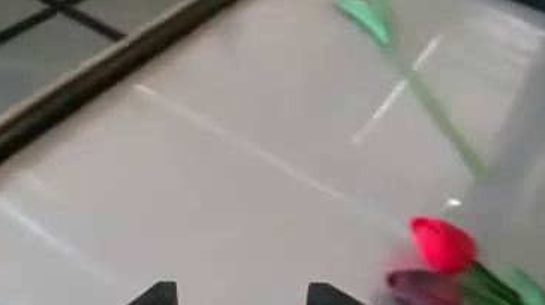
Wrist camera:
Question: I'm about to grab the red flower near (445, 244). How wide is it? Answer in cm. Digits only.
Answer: 3.0

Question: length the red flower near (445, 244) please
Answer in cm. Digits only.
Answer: 4.7

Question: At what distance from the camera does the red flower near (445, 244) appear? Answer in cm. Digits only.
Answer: 31.9

